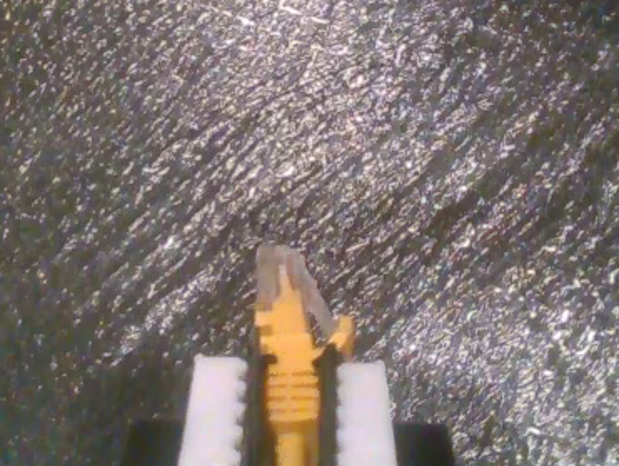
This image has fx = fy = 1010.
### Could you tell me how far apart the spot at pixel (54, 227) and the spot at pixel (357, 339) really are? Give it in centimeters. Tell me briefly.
Roughly 10.7cm.

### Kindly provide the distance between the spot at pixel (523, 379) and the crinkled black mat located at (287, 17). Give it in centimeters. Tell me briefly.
Around 14.0cm.

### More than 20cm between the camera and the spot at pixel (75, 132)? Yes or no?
Yes

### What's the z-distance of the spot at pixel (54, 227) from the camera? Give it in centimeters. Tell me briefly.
Looks like 33.8cm.

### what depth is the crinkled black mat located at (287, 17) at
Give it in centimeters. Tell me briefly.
The depth is 33.9cm.

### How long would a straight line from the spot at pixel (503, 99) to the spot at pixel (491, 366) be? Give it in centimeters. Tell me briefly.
It's about 8.6cm.

